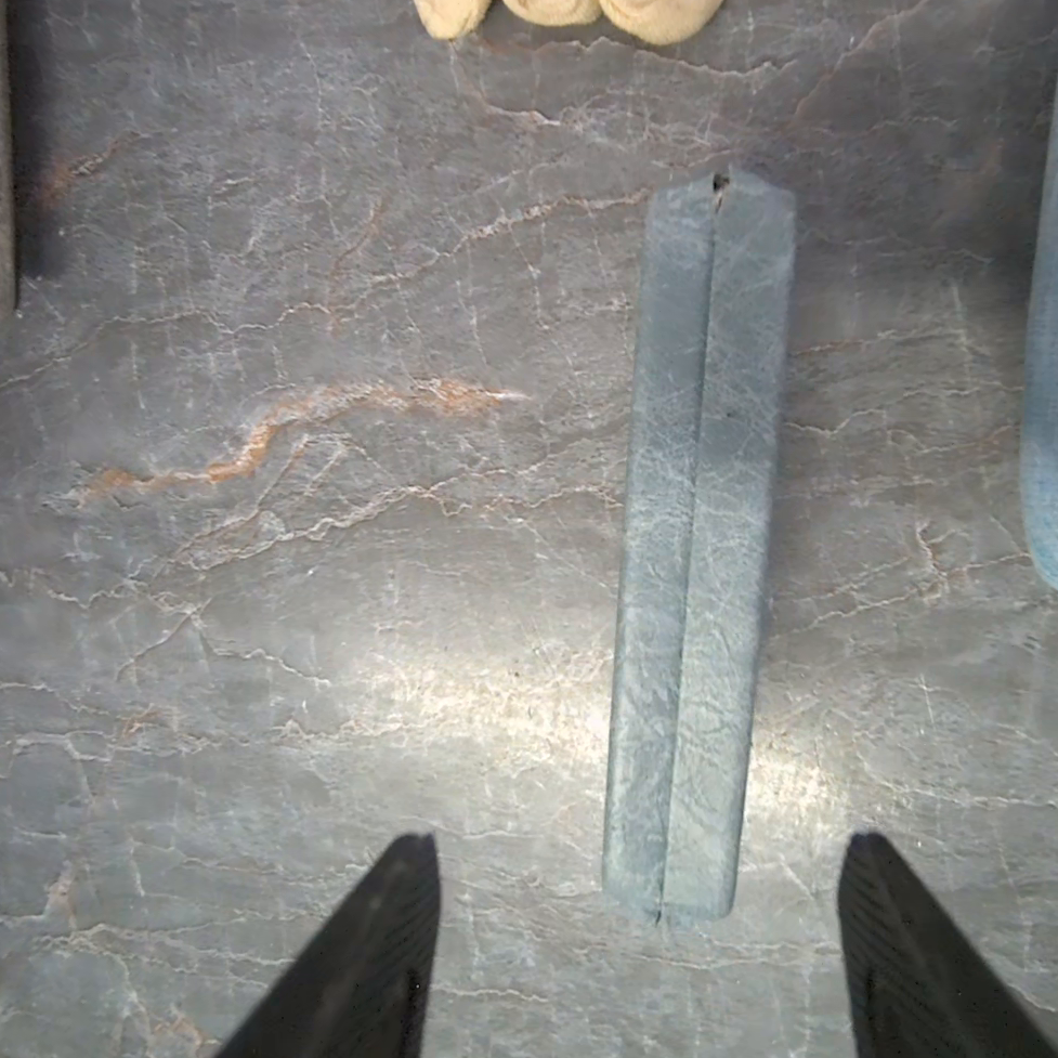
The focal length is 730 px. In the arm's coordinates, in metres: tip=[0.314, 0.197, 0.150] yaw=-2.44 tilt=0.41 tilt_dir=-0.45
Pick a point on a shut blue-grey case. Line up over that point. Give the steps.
Shut blue-grey case: at (693, 532)
Spot straight below the gripper: (688, 677)
Gap right in the image ≈ 0.000 m
Gap up in the image ≈ 0.031 m
Image right, in the arm's axes = (cos(yaw), sin(yaw)) = (cos(-2.44), sin(-2.44)) = (-0.764, -0.645)
Image up, in the arm's axes = (-sin(yaw), cos(yaw)) = (0.645, -0.764)
Move = gap right × image right + gap up × image up = 0.000 × (-0.764, -0.645) + 0.031 × (0.645, -0.764) = (0.020, -0.024) m
Target = tip + move = (0.314, 0.197) + (0.020, -0.024) = (0.334, 0.173) m
Length of the move = √(0.020² + (-0.024)²) = 0.031 m
Lined up to begin with (within 0.02 m)? 0.031 ≥ 0.02, so no
